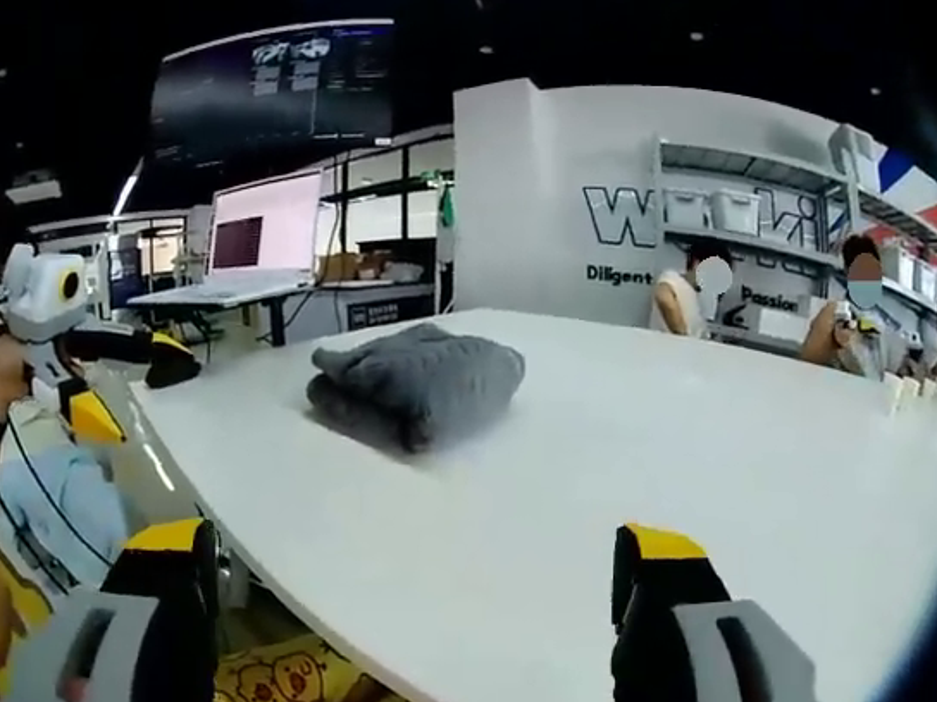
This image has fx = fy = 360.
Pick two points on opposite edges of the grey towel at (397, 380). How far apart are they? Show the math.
Physical size ≈ 21.5 cm
Endpoints: (314, 357), (501, 410)
Size in pixels = √((501 − 314)² + (410 − 357)²) = 194 px
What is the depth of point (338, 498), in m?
0.257
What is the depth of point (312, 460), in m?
0.309
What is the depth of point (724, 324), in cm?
170.3
